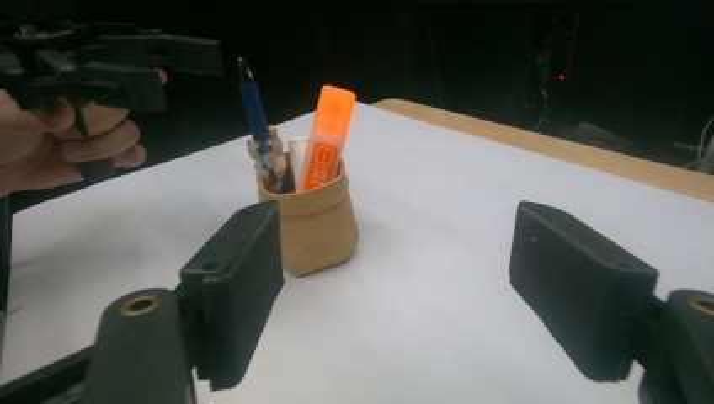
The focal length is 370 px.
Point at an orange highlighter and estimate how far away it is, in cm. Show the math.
Pixel: (335, 103)
Endpoints: (311, 137), (342, 145)
Span in the image = √((342 - 311)² + (145 - 137)²) = 32 px
Physical span ≈ 2.4 cm
Distance from the camera = focal length · physical span / span in the image = 370 · 2.4 / 32 = 27.8 cm
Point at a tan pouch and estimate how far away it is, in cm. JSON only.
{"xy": [319, 223], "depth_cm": 26.4}
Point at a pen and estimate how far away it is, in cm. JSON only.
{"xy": [248, 86], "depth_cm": 23.5}
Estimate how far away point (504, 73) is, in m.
1.48
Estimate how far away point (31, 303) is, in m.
0.29
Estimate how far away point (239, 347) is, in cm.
6.9
